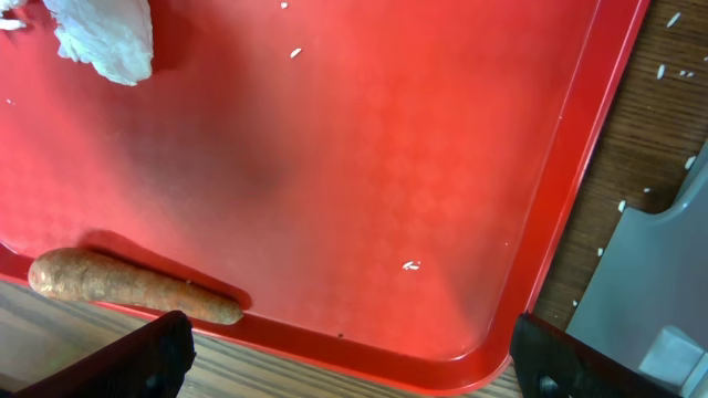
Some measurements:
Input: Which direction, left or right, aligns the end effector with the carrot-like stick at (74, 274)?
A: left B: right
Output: A
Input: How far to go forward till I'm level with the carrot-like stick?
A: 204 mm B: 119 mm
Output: B
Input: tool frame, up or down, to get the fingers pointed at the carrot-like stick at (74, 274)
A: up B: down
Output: B
